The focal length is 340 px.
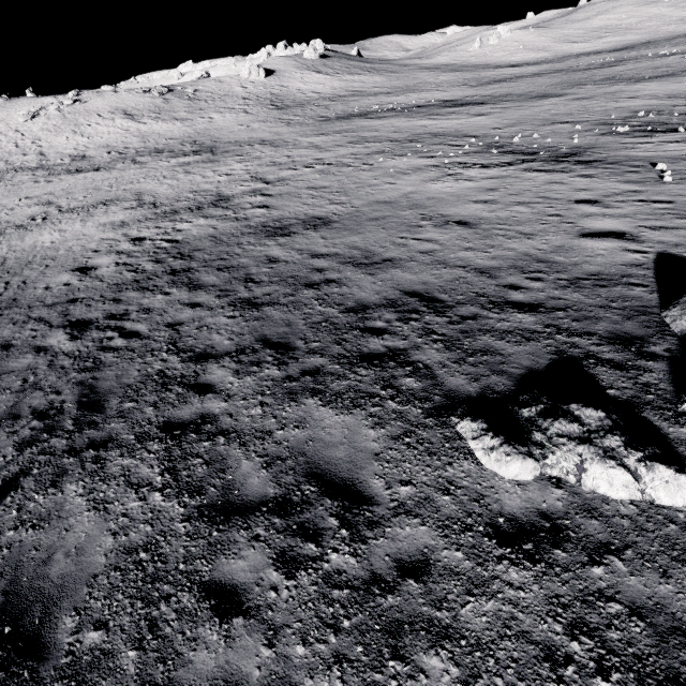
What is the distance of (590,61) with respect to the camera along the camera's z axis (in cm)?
5188

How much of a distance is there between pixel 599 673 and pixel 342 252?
11.5m

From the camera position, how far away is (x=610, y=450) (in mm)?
4875

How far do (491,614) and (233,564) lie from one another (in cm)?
314

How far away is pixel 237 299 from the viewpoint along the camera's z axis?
10445mm

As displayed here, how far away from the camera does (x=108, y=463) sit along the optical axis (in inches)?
234

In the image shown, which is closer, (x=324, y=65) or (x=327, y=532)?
(x=327, y=532)

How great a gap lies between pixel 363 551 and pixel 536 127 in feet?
98.0

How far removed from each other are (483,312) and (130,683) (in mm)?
8707

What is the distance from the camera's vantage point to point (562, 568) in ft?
13.1

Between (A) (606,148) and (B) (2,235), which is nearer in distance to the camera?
(A) (606,148)

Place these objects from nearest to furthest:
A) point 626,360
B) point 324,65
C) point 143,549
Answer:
point 143,549 → point 626,360 → point 324,65

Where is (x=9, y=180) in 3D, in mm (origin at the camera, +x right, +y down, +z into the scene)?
(-29933, -14558, 30750)

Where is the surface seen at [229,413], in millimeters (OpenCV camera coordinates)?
(-2191, 1360, 6645)

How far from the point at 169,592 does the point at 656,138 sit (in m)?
27.8

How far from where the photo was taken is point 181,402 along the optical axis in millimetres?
7027

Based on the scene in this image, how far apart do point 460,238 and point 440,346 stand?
6.31 metres

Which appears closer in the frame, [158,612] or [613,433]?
[158,612]

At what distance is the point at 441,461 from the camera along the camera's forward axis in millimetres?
5281

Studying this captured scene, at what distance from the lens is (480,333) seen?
782 cm

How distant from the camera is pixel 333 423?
6129 mm

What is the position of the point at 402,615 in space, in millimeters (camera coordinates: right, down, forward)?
(664, 3045, 3828)

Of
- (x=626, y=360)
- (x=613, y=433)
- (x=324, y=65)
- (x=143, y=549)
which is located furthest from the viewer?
(x=324, y=65)
